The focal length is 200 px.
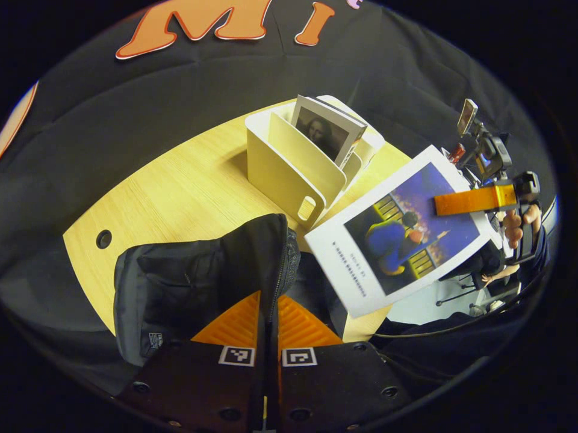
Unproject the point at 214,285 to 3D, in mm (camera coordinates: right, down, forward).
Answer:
(-133, 142, 309)

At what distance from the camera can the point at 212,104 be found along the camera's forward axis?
454 millimetres

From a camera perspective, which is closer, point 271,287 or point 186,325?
point 271,287

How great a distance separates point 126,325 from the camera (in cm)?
19.9

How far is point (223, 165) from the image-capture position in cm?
50.8

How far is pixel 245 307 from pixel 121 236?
45.7cm

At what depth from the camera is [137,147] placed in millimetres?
368

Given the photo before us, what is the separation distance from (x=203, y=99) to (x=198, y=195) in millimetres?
321

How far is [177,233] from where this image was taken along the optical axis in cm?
38.9

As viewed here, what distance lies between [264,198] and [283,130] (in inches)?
7.80

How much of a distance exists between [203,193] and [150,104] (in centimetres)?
30.4

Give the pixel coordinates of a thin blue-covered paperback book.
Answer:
[400,231]

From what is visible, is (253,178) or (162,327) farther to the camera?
(253,178)

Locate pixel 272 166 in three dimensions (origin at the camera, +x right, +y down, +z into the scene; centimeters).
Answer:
(-3.1, -11.3, 37.3)

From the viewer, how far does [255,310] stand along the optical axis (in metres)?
0.106

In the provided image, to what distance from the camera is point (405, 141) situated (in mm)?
1091

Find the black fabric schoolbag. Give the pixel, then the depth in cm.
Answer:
(195, 276), 30.5 cm

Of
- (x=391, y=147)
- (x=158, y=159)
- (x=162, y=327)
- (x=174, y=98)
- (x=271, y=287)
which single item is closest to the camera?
(x=271, y=287)

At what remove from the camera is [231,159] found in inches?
20.64
